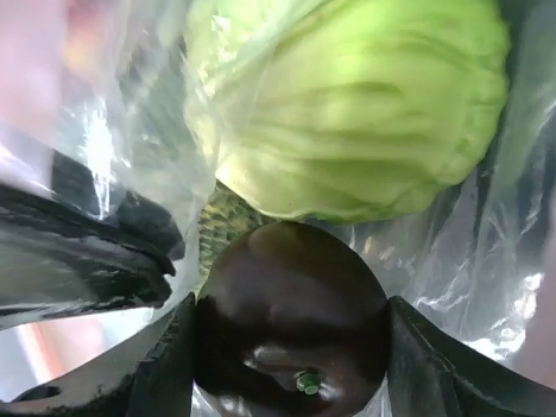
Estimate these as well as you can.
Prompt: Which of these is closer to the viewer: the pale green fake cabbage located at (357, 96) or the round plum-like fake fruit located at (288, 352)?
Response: The round plum-like fake fruit.

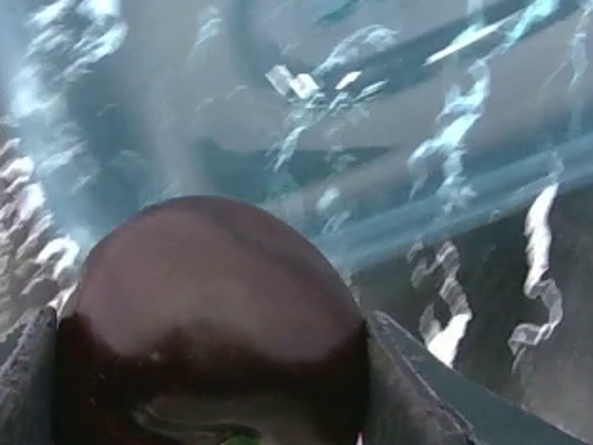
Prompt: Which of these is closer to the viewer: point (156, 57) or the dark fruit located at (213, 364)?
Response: The dark fruit located at (213, 364).

